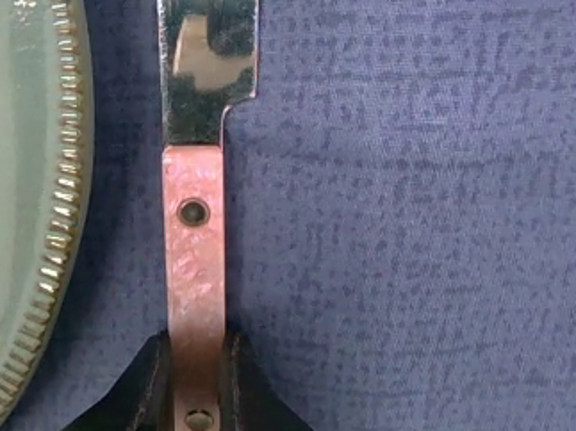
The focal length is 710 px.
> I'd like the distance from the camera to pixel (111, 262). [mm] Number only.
137
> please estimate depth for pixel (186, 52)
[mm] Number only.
121
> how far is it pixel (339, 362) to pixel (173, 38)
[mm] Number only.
72
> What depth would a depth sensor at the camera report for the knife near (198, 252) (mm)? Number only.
129
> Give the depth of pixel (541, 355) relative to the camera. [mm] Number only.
146
